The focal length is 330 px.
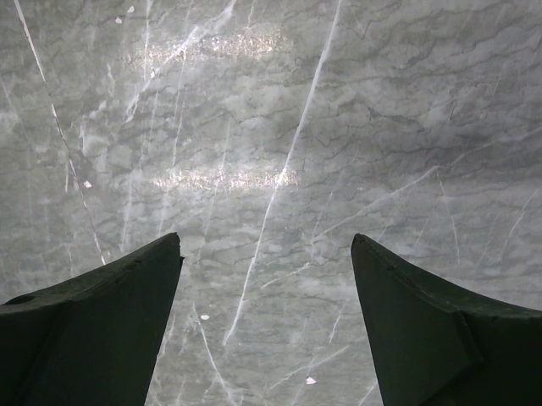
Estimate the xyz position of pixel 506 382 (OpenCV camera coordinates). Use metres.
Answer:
(0.037, 0.029, 0.053)

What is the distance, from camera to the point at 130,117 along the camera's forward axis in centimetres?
22.4

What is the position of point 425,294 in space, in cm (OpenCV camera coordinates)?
(3.6, 2.3, 8.0)

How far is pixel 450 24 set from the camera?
16.6 centimetres

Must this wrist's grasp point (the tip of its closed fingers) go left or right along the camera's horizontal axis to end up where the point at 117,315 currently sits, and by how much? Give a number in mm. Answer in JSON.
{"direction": "left", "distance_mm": 39}

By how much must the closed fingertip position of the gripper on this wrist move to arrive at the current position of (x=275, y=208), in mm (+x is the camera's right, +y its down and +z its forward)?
(4, -13, 78)

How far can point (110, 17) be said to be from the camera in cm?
20.0

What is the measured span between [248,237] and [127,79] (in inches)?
5.22

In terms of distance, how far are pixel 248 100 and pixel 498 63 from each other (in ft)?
0.44

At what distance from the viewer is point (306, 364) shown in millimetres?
280

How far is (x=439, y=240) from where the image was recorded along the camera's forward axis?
0.693ft

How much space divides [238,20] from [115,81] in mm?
92

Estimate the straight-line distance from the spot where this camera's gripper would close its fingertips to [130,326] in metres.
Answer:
0.07

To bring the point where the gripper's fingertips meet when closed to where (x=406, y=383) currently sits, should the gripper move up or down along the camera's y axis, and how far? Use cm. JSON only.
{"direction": "down", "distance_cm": 2.9}

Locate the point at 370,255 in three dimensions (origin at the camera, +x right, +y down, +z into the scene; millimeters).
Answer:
(33, 20, 119)

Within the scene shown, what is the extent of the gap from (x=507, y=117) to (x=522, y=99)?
0.034 ft

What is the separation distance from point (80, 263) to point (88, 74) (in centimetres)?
16.3

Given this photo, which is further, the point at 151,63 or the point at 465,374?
the point at 151,63

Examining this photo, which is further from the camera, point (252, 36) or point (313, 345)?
point (313, 345)

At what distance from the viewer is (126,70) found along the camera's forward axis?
0.693 ft

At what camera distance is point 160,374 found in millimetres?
328

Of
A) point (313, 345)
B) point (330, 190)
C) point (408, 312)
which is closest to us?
point (408, 312)

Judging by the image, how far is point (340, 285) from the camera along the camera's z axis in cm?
24.1

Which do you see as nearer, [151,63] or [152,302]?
[152,302]

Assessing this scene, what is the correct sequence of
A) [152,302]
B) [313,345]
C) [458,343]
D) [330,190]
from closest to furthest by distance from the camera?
[458,343] < [152,302] < [330,190] < [313,345]

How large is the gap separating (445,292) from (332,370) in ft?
0.75

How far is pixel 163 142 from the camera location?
226 mm
